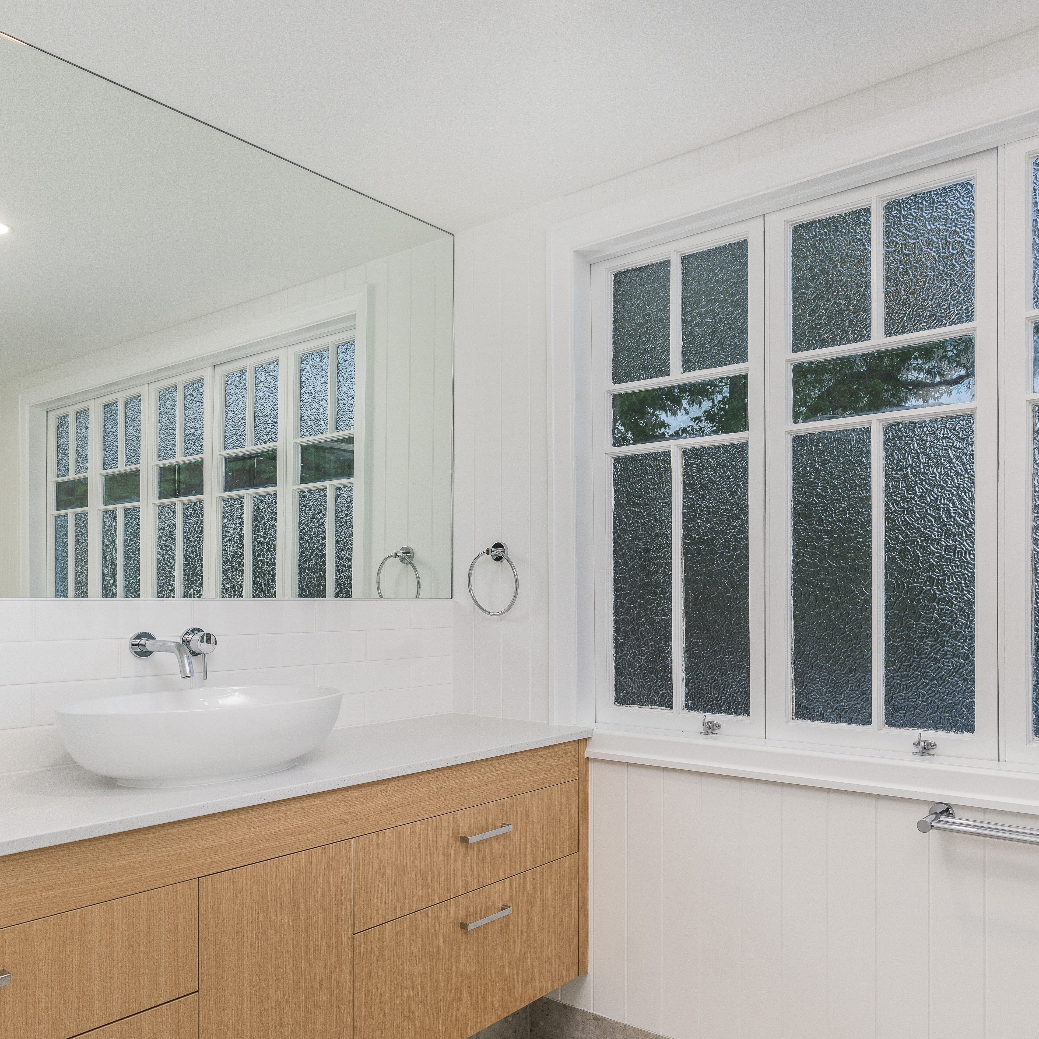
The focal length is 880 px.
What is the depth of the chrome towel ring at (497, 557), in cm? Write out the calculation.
Edges: (495, 541), (495, 618)
Real size ~ 22.2 cm
Size in the image = 618 - 541 = 77 px
Distance = focal length * real size / size in the image = 880 * 22.2 / 77 = 253.7 cm
